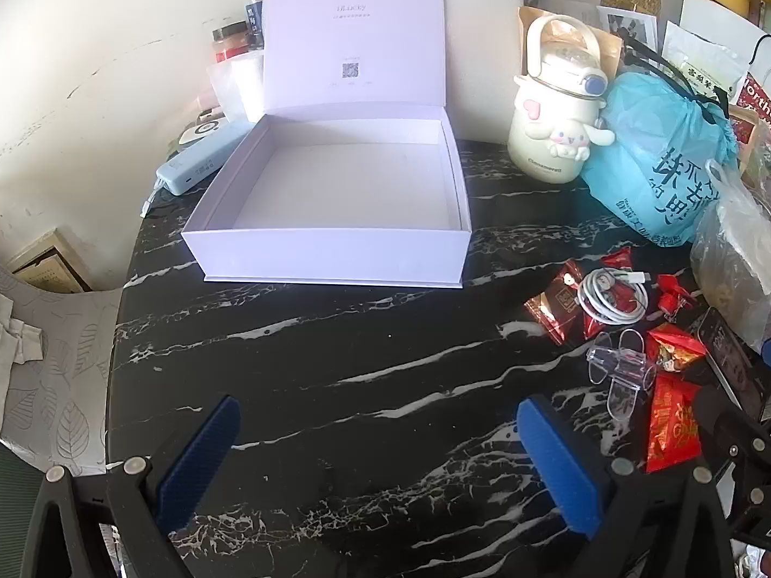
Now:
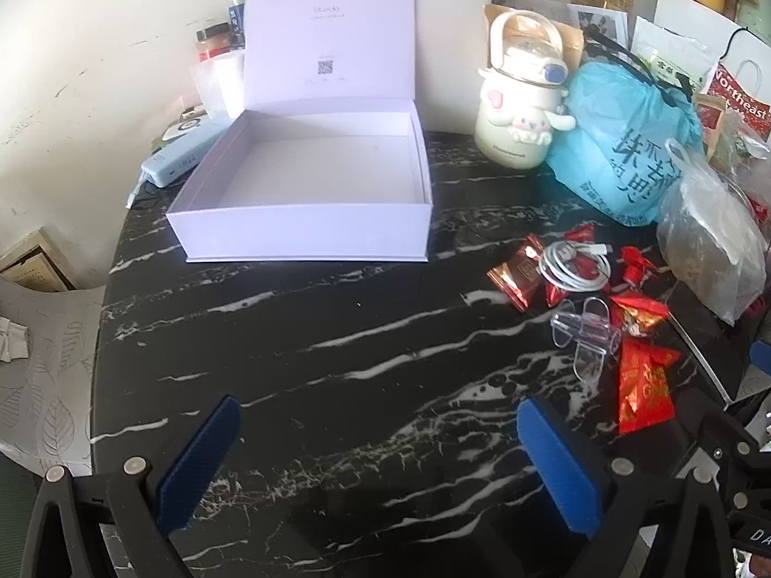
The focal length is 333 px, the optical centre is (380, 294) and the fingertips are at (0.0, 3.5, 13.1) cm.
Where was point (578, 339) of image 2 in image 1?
[613, 376]
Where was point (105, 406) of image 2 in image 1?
[119, 433]
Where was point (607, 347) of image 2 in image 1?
[641, 383]
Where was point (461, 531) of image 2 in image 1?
[487, 571]
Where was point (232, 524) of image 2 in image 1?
[256, 561]
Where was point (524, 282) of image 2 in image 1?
[561, 314]
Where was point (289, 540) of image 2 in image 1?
out of view
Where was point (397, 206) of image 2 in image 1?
[431, 232]
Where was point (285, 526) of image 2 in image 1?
[310, 565]
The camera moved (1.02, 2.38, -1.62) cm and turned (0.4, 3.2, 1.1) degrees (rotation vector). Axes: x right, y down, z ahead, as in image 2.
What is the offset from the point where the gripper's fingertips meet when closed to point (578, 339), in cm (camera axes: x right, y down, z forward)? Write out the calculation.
Same point in image 1: (613, 376)
Lens distortion: too large to triangulate
Depth ≈ 22.4 cm
Right of the camera ≈ 15.4 cm
Down from the camera ≈ 3.6 cm
Offset = (right, down, depth) - fingertips = (15.4, 3.6, 22.4) - (0.0, 3.5, 13.1) = (15.4, 0.1, 9.3) cm
Would the fingertips close on that exact spot? no
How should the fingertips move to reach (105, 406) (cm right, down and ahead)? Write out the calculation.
Same point in image 1: (119, 433)
Lens distortion: too large to triangulate
Depth ≈ 19.2 cm
Right of the camera ≈ -22.6 cm
Down from the camera ≈ 9.3 cm
Offset = (right, down, depth) - fingertips = (-22.6, 9.3, 19.2) - (0.0, 3.5, 13.1) = (-22.6, 5.8, 6.1) cm
Would the fingertips close on that exact spot? no
